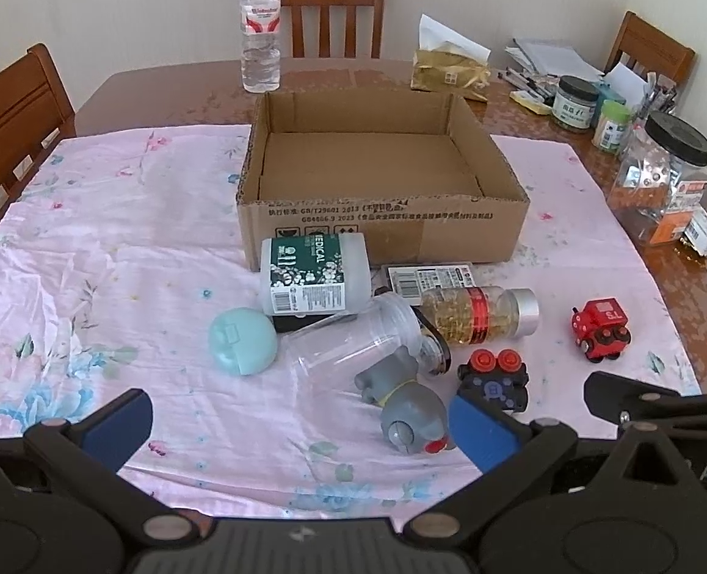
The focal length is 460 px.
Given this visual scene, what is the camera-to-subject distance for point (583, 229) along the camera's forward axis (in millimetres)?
484

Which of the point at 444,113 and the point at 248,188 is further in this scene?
the point at 444,113

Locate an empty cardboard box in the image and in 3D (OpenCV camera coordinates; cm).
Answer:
[380,236], at (2.3, -4.2, 38.5)

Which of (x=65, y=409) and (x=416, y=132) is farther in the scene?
(x=416, y=132)

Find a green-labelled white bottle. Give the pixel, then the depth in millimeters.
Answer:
(316, 273), 336 millimeters

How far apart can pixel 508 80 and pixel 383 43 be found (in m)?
0.748

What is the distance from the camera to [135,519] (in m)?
0.057

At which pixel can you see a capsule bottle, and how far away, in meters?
(478,316), 0.334 meters

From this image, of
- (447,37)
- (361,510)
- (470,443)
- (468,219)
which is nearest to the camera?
(470,443)

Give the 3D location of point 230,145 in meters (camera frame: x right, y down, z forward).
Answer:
(-0.155, -0.182, 0.548)

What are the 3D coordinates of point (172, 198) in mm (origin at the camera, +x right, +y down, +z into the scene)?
(-198, -99, 468)

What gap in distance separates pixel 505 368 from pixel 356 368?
112 millimetres

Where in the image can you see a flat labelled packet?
(429, 279)

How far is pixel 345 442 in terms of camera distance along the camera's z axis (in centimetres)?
30.1

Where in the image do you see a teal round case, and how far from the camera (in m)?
(241,341), 0.326 m

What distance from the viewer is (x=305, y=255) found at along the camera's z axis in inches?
13.72

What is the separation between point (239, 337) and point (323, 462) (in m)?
0.111

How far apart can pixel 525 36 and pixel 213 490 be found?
1.665 meters

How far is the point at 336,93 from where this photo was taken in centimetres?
52.8

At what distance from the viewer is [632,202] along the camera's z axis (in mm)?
476

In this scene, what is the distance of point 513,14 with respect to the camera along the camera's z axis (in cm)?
130.4

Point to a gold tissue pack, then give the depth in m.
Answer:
[450,69], 0.672 m

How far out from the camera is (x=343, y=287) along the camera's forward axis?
0.335 metres
